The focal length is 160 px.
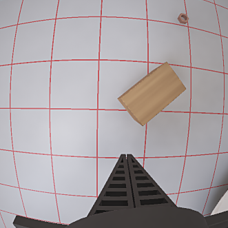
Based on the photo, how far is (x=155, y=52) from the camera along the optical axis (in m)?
0.133

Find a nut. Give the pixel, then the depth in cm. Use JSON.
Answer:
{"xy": [185, 17], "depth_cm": 12.9}

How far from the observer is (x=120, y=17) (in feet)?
0.424

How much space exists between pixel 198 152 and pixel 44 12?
206 millimetres

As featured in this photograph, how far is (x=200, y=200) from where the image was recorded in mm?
150

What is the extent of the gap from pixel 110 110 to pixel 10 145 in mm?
105

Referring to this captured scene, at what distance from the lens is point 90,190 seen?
14.2cm

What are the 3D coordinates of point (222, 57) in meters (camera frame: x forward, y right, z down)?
(0.136, 0.114, -0.060)

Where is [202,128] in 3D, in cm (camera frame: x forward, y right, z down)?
(14.2, 8.7, 1.4)

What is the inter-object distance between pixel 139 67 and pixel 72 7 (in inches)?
3.42

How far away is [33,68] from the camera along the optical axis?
130mm

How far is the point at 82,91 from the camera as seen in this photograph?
13.4 centimetres

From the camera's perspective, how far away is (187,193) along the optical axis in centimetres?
14.8

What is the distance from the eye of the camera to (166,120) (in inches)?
5.48

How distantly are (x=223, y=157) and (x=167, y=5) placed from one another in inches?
6.73

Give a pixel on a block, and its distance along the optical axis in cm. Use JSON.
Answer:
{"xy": [152, 94], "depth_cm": 10.1}
